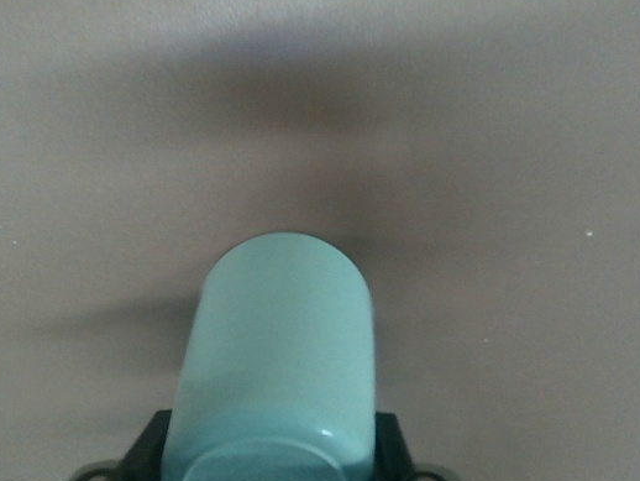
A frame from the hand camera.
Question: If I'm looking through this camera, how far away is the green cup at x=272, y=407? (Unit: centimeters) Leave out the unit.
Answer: 11.7

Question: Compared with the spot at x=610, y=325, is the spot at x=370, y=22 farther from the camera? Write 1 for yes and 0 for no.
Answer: 0

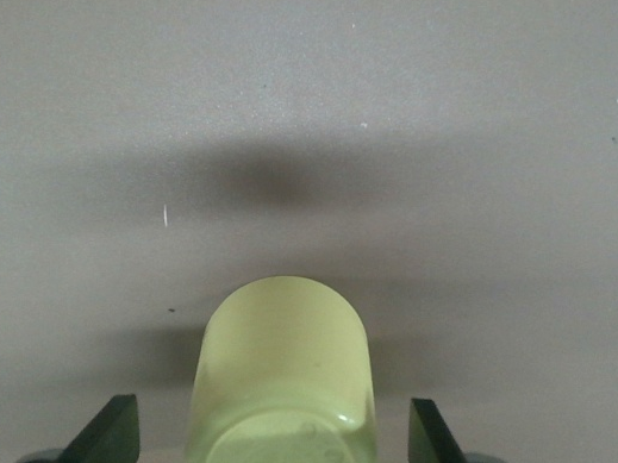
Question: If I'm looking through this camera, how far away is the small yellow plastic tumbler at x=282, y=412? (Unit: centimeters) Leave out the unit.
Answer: 12.4

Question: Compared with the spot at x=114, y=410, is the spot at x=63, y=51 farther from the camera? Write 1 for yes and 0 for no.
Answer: 1

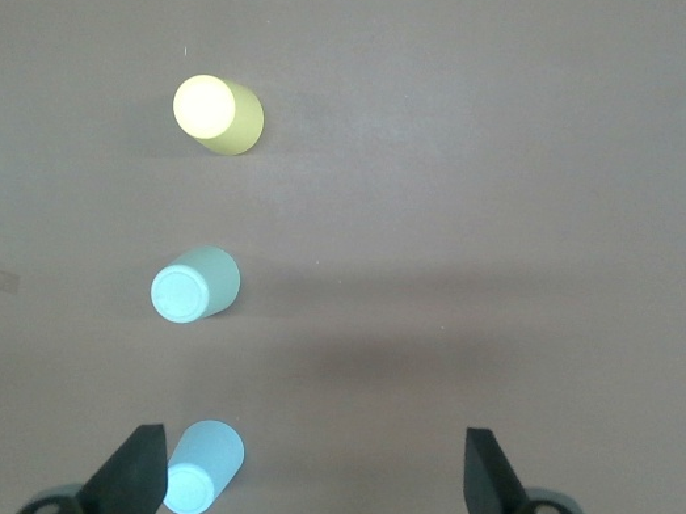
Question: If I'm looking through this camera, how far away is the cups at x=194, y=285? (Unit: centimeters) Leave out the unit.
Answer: 47.8

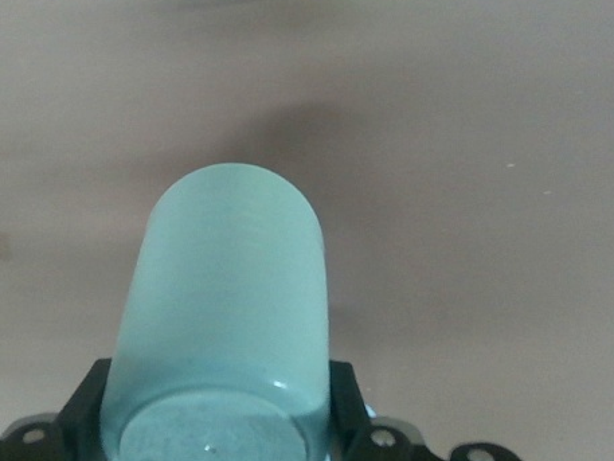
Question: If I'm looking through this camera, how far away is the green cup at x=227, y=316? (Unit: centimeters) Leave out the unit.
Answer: 13.0

